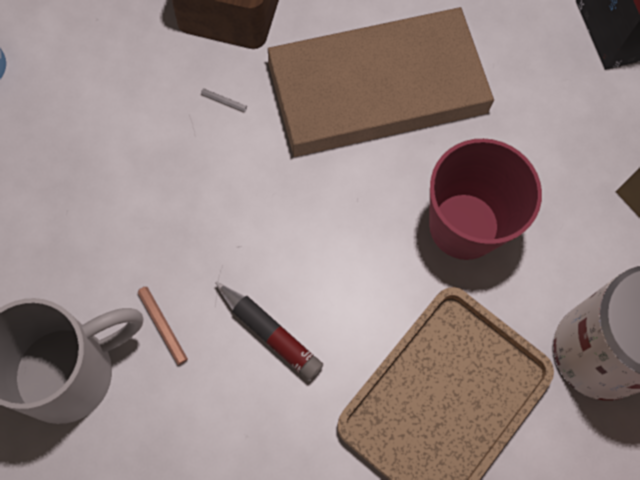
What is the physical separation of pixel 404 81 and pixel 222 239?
0.191m

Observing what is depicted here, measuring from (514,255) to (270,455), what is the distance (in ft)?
0.789

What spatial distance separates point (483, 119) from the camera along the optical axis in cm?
69.6

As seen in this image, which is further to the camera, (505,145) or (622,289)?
(505,145)

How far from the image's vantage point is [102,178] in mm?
669

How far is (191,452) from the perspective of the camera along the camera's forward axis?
60.6 cm

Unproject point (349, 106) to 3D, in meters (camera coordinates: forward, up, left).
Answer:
(0.668, 0.105, -0.023)

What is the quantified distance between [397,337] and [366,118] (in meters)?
0.172

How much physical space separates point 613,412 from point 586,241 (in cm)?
13.2

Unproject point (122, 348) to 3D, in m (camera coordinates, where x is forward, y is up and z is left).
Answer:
(0.628, -0.080, 0.146)

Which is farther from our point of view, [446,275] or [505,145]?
[446,275]

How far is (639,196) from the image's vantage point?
65.4 cm

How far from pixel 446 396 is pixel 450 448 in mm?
37

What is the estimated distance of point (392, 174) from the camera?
0.678 meters

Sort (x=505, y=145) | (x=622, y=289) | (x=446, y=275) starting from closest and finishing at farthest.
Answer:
(x=622, y=289) → (x=505, y=145) → (x=446, y=275)

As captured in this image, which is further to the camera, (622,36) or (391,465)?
(622,36)

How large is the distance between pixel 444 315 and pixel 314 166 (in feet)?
0.513

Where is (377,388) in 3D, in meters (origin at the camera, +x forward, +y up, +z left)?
(0.622, -0.109, -0.042)

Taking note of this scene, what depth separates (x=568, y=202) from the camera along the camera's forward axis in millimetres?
675

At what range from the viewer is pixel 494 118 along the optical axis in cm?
69.6

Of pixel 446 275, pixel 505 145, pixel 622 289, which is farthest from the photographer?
pixel 446 275

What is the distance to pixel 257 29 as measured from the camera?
2.238ft

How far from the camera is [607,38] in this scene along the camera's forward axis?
69.5cm
